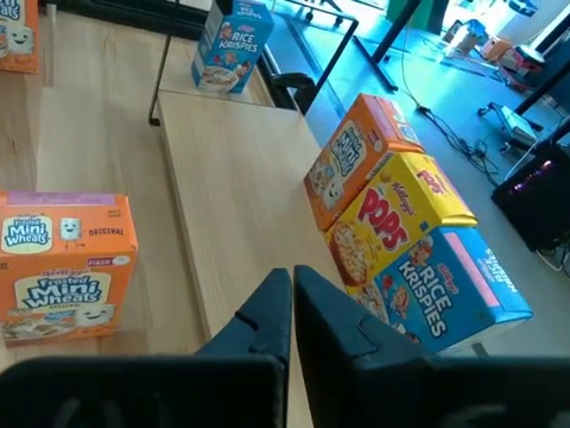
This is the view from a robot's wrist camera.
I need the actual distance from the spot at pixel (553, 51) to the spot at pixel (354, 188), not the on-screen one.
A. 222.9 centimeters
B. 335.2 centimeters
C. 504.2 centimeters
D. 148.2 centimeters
C.

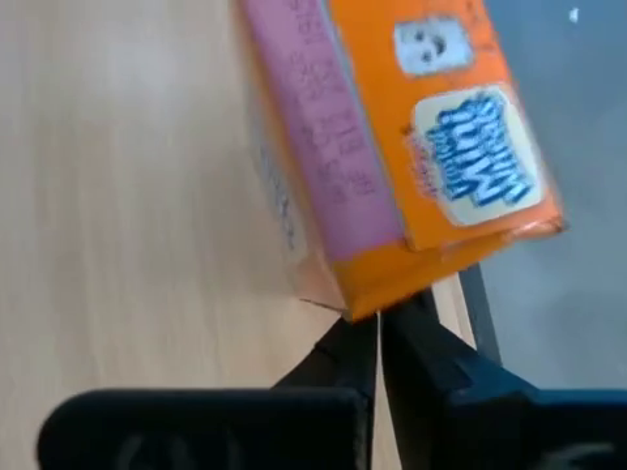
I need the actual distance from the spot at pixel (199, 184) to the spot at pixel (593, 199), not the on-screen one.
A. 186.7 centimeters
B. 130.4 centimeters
B.

